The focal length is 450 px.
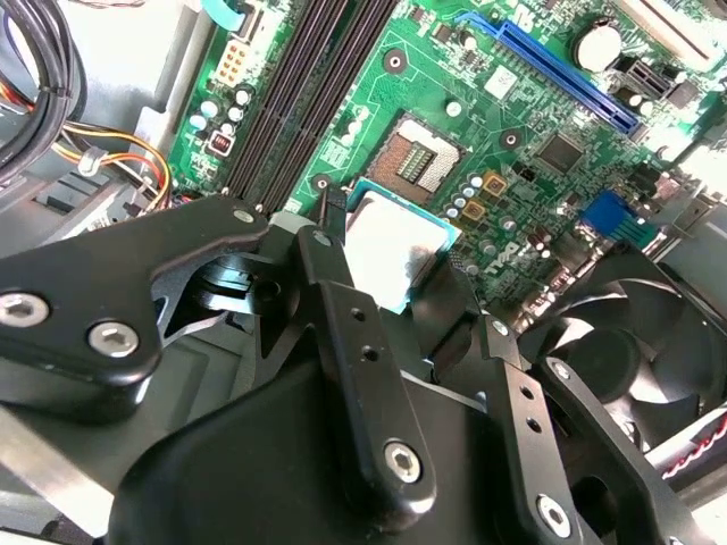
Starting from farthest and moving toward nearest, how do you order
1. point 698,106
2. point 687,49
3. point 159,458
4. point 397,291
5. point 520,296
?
point 520,296, point 698,106, point 687,49, point 397,291, point 159,458

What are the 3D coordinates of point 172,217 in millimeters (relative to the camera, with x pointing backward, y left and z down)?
(-93, 39, -11)

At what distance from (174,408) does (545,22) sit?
0.966 ft

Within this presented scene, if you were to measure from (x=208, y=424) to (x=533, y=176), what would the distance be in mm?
227

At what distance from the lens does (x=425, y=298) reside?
0.148 metres

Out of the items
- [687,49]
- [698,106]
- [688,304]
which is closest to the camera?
[688,304]

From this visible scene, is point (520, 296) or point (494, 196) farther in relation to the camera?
point (520, 296)

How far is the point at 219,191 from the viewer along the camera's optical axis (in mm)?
254

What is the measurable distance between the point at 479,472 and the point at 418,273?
0.266ft

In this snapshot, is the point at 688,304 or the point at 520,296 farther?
the point at 520,296

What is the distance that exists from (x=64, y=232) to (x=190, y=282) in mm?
123

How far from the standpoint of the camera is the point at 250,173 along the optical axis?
0.245m

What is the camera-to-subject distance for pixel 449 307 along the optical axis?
13.4cm

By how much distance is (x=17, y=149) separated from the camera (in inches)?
7.10

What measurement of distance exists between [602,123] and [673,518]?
20.9 centimetres

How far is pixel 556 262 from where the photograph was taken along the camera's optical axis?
0.932ft

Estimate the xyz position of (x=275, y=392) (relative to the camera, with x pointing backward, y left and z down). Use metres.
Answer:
(-0.072, 0.014, 0.020)

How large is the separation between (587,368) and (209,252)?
182mm

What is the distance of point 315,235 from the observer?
0.113 meters

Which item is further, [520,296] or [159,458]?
[520,296]

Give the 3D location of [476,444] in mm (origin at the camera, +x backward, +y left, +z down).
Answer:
(-82, -21, 32)

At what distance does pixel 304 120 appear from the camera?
0.230 meters

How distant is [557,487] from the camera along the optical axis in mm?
74
